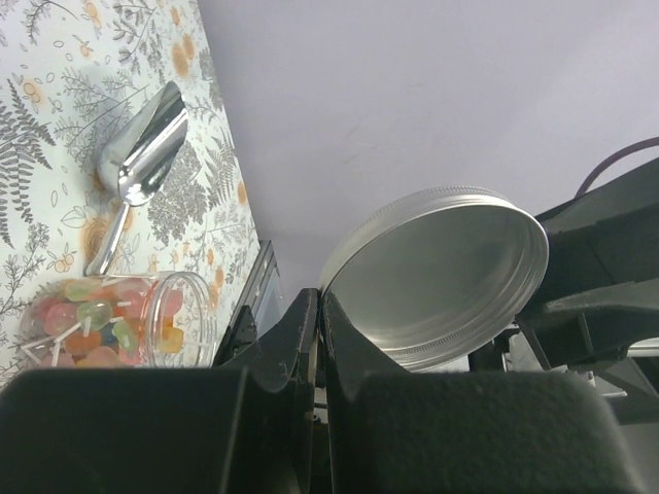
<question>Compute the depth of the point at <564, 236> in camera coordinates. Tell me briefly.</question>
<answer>198 mm, roughly.</answer>
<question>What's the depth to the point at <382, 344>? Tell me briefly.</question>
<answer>About 166 mm.</answer>
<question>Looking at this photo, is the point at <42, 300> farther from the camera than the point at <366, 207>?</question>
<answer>Nope.</answer>
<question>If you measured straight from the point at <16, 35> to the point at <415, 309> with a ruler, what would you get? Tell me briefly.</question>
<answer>Approximately 316 mm.</answer>
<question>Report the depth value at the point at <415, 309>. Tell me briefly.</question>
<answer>About 162 mm.</answer>
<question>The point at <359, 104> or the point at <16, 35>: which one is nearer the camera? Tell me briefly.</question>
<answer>The point at <16, 35>, I think.</answer>
